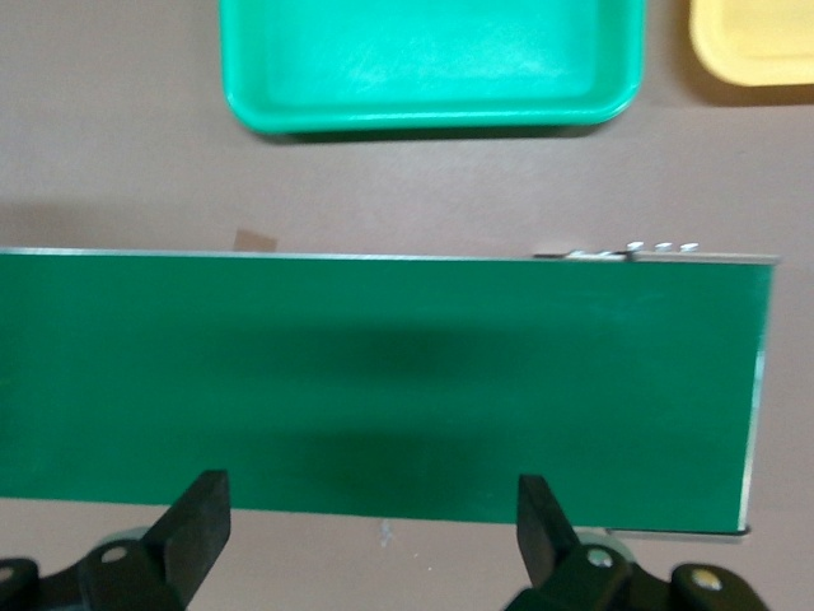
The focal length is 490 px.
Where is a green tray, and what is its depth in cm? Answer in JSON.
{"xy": [309, 64], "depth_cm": 32.0}
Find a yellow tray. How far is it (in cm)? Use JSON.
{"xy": [753, 43], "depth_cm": 30.0}
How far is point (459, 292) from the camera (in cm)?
26.2
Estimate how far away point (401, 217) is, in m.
0.329
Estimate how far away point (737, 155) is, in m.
0.311
